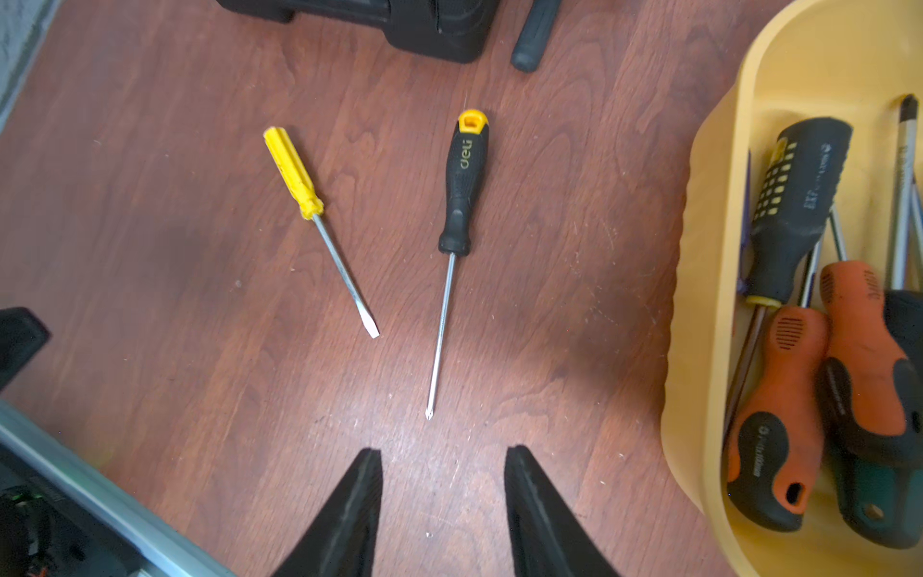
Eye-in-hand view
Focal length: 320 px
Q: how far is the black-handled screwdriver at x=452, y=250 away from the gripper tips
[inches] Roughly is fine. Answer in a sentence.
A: Measured at the fingertips, my distance to the black-handled screwdriver at x=452, y=250 is 5in.
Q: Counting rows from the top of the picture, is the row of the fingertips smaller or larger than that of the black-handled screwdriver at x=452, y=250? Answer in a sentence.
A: The row number is larger for the fingertips.
